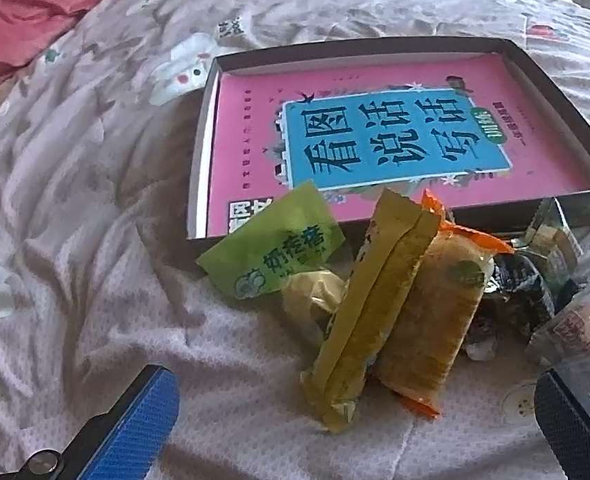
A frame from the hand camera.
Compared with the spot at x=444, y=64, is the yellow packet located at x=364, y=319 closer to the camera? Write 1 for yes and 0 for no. 1
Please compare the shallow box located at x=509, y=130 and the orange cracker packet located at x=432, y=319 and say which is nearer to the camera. the orange cracker packet
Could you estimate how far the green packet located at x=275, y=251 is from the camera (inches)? 9.4 in
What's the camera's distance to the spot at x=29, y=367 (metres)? 0.226 m
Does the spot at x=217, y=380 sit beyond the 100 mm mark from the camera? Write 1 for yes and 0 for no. 1
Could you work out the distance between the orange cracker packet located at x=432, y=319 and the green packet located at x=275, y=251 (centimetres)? 9.4 cm
